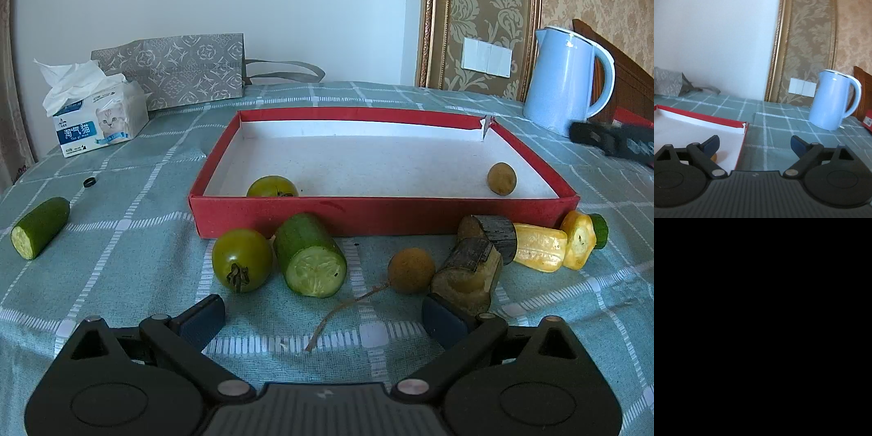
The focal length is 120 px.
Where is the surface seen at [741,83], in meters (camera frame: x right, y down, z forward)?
(-0.139, -0.164, 0.788)

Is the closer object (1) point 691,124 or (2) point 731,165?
(2) point 731,165

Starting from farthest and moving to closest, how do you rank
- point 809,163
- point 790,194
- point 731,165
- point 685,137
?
point 685,137 → point 731,165 → point 809,163 → point 790,194

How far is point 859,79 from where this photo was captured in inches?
27.66

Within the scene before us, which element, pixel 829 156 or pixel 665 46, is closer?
pixel 829 156

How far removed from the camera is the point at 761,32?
0.69m

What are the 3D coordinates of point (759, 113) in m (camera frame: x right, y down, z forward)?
(-0.015, 0.018, 0.492)

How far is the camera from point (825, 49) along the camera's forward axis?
64.9 cm

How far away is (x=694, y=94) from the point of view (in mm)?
558

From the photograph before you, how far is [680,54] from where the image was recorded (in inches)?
27.13

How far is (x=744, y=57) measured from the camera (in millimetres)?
736

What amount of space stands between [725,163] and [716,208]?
0.673 ft

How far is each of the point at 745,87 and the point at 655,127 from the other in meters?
0.61

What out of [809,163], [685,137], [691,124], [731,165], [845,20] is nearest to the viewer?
[809,163]

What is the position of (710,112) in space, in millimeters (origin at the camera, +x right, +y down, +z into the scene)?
(-189, 12, 420)

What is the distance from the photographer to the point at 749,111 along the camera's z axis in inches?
19.52

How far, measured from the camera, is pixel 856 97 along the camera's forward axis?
1.294 ft

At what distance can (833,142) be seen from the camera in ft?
1.19

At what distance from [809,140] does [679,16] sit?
1.12 m

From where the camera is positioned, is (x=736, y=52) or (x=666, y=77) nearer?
(x=666, y=77)

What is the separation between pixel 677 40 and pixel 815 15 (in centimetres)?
97.3

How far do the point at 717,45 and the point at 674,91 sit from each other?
1.383 ft

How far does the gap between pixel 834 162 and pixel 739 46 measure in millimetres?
799
